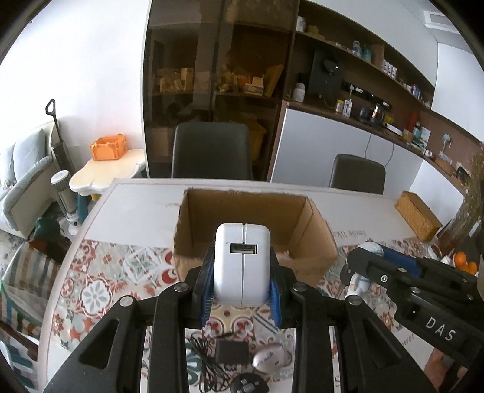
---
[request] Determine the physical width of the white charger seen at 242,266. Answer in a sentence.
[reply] From the image, the width of the white charger seen at 242,266 is estimated at 2.9 cm.
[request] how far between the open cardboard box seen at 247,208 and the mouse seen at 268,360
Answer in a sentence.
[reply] The Euclidean distance from the open cardboard box seen at 247,208 to the mouse seen at 268,360 measures 27.1 cm.
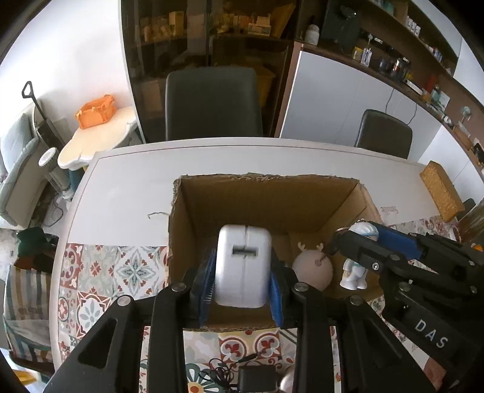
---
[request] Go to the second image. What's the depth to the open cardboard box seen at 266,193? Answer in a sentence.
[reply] From where the picture was taken, the open cardboard box seen at 266,193 is about 21.4 cm away.
